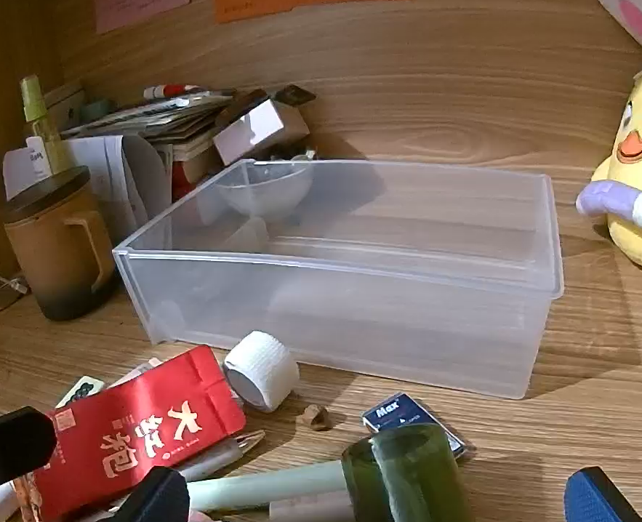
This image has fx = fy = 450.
What distance is the point at [632, 185] from the camera at?
Answer: Roughly 26.9 centimeters
What's the 3D distance the point at [134, 391] to the point at [632, 185]?
Answer: Roughly 35.3 centimeters
What's the camera's distance to the point at [213, 145]?
Answer: Roughly 44.6 centimeters
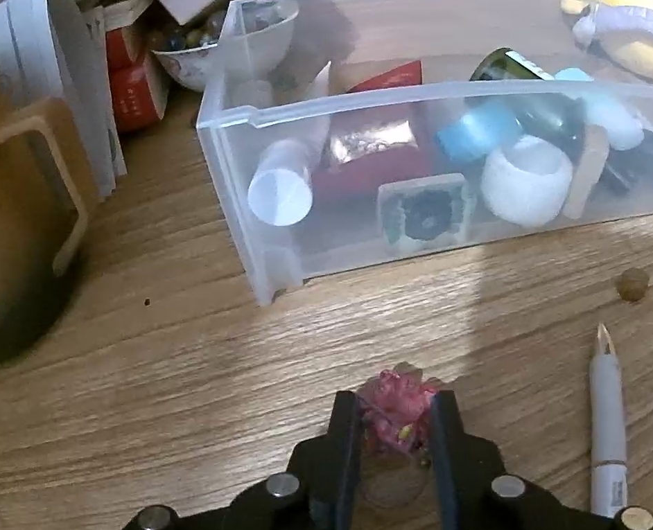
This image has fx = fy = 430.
What distance is the point at [556, 493] from the camera at?
Answer: Roughly 9.9 centimeters
What's the 3D distance the point at [302, 299] to the point at [482, 65]?
Answer: Roughly 14.4 centimeters
What's the camera's distance to the point at [482, 65]?
Answer: Roughly 18.7 centimeters
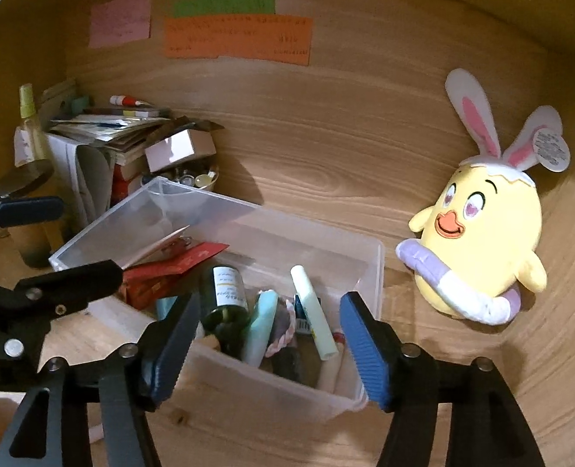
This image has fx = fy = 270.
What distance is the point at [192, 45] from the camera at?
Answer: Roughly 28.7 centimeters
What's the 3D distance the point at [461, 168] to the point at [346, 310]?
Answer: Roughly 24.9 centimeters
What's the camera's distance to the point at [170, 187]?
Answer: Roughly 28.4 centimeters
